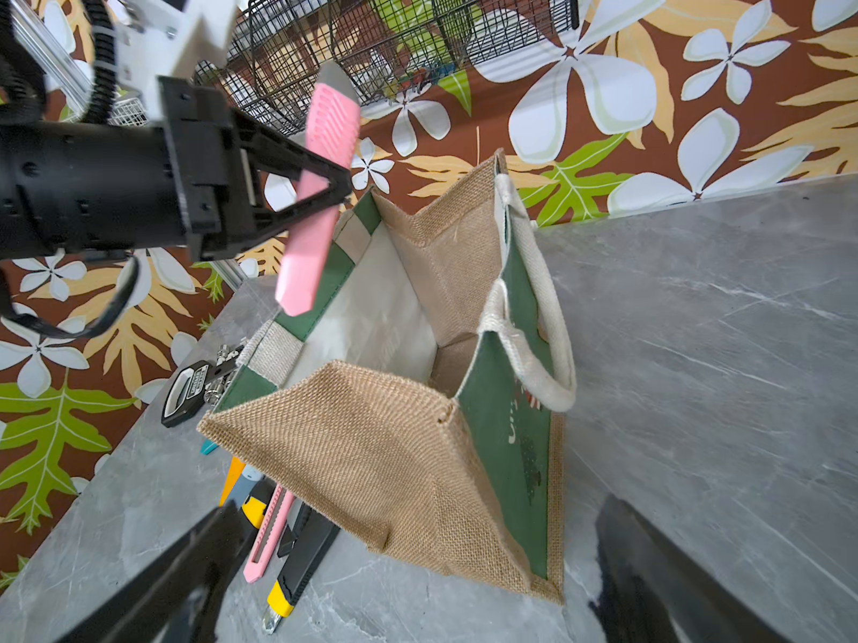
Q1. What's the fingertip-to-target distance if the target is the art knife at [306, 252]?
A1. 0.176 metres

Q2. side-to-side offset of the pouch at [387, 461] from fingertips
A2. 0.015 metres left

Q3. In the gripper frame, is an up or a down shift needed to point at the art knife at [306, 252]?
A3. up

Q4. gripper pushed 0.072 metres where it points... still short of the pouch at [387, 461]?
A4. yep

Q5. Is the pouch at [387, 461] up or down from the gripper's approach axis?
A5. down

